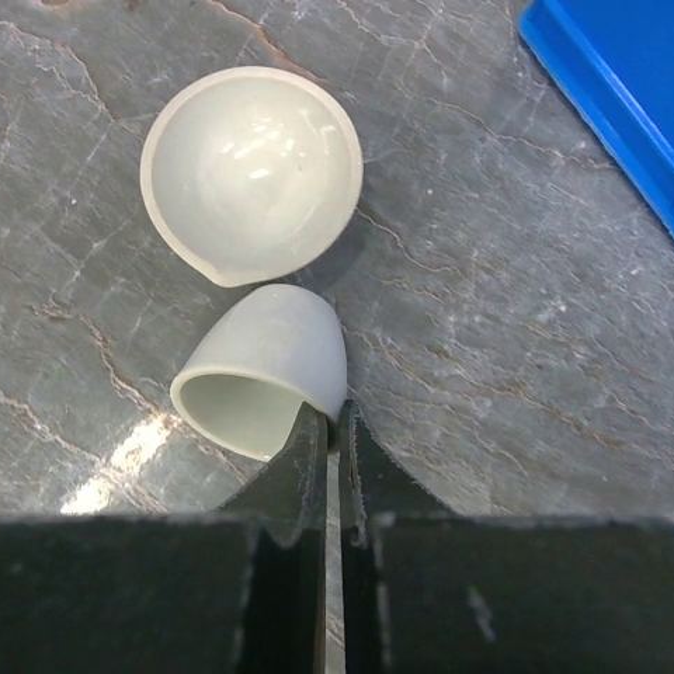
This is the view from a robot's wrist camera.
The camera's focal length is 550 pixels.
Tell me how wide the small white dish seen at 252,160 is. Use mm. Approx. 65 millimeters.
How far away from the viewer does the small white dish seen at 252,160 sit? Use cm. Approx. 17.0 centimeters.
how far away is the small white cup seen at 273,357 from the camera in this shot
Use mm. Approx. 132 millimeters.
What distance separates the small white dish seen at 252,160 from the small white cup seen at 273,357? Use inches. Approx. 2.8 inches.
